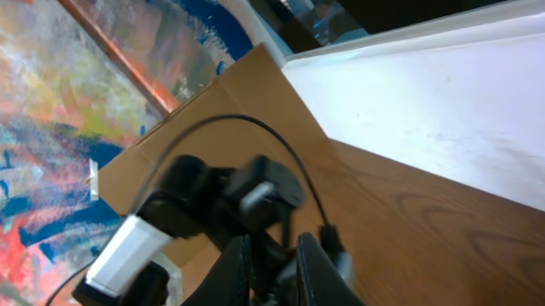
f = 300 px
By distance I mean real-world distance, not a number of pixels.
line length point (253,138) to point (493,62)	33.1in
closer: point (26,192) or point (513,258)	point (513,258)
point (98,18) depth (from camera)	36.1in
